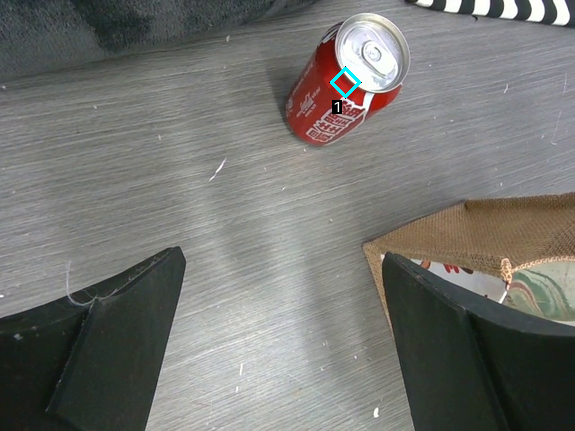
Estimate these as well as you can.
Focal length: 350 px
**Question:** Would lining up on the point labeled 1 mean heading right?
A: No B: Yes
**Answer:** B

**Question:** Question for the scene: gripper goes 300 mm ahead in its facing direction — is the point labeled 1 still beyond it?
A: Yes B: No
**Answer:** B

